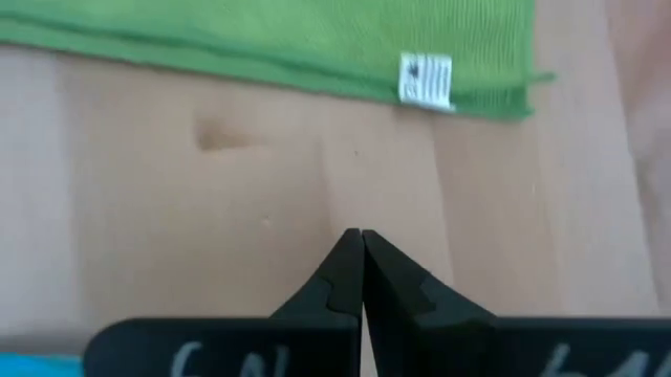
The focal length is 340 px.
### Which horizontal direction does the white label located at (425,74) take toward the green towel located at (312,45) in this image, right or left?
left

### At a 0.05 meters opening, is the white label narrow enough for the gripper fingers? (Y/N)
Y

